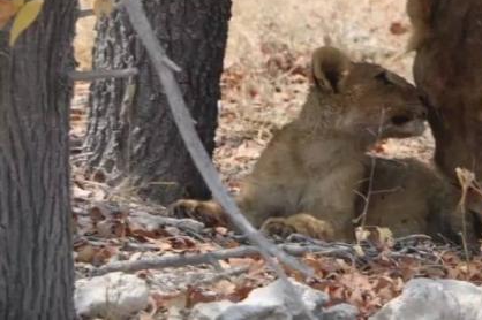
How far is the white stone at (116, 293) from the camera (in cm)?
931.2
